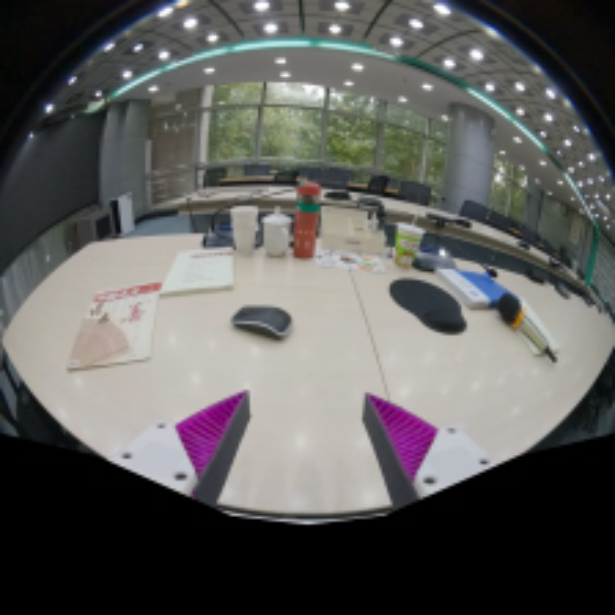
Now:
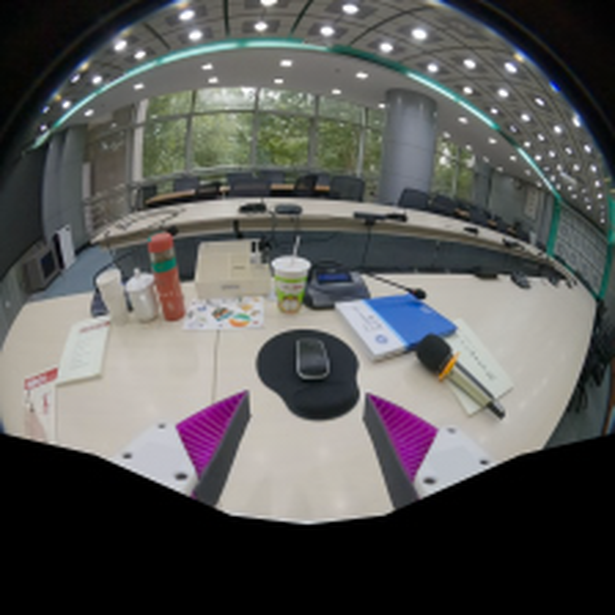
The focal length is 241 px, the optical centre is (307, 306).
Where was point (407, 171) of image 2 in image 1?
[468, 184]
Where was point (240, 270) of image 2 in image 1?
[359, 231]
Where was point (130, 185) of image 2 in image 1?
[196, 165]
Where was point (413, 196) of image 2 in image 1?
[473, 208]
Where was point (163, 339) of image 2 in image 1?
[299, 269]
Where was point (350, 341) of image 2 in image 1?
[451, 292]
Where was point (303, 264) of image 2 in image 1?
[419, 230]
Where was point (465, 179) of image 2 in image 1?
[518, 199]
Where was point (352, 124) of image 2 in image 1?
[414, 133]
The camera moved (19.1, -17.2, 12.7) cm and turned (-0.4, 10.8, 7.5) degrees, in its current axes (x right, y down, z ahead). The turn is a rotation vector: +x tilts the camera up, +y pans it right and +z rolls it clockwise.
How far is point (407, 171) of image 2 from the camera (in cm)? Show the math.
In image 1: (468, 184)
Lens distortion: too large to triangulate
Depth ≈ 338.9 cm
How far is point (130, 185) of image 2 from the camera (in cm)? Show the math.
In image 1: (196, 165)
Lens distortion: too large to triangulate
Depth ≈ 338.8 cm
